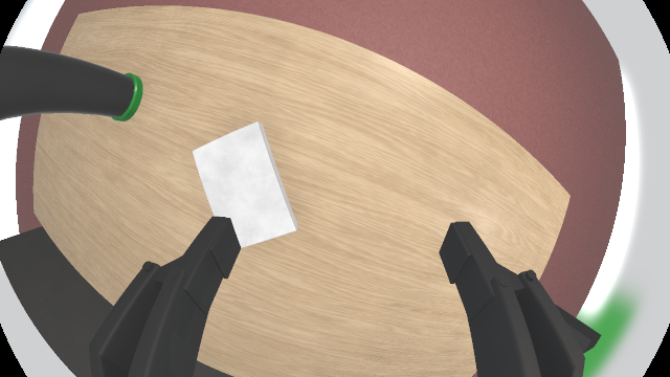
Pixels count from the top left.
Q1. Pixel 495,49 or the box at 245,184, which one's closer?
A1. box at 245,184

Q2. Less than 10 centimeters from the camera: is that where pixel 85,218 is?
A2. no

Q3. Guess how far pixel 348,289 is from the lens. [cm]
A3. 33.1

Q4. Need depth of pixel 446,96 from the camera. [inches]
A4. 12.0

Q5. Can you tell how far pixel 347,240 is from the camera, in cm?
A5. 32.1

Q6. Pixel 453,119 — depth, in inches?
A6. 12.2

